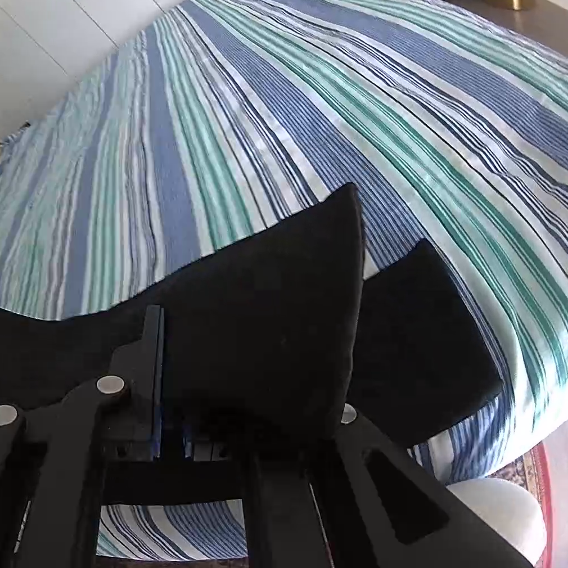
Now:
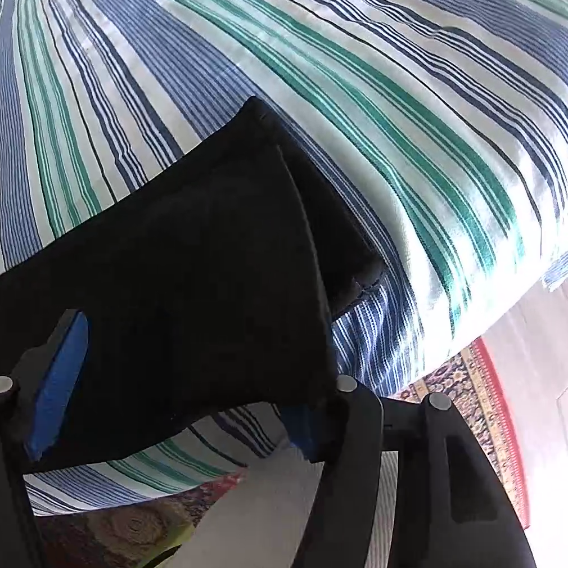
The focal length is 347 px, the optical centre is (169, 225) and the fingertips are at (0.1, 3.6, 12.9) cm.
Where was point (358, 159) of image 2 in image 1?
[494, 302]
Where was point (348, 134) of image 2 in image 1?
[488, 281]
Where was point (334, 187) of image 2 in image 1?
[476, 322]
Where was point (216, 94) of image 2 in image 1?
[391, 229]
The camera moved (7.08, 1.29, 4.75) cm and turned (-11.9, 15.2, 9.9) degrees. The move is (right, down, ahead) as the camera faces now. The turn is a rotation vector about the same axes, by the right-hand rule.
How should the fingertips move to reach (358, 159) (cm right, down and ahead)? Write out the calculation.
In image 1: (494, 302)
Lens distortion: too large to triangulate
Depth by eye ≈ 14.6 cm
Right of the camera ≈ 9.0 cm
Down from the camera ≈ -3.1 cm
From the fingertips = (right, down, depth) - fingertips = (9.0, -3.1, 14.6) - (0.1, 3.6, 12.9) = (8.9, -6.7, 1.7) cm
Is that point where the fingertips would close? no
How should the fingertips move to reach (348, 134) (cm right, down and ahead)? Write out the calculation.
In image 1: (488, 281)
Lens distortion: too large to triangulate
Depth by eye ≈ 15.5 cm
Right of the camera ≈ 9.1 cm
Down from the camera ≈ -4.6 cm
From the fingertips = (right, down, depth) - fingertips = (9.1, -4.6, 15.5) - (0.1, 3.6, 12.9) = (9.0, -8.2, 2.6) cm
Is that point where the fingertips would close? no
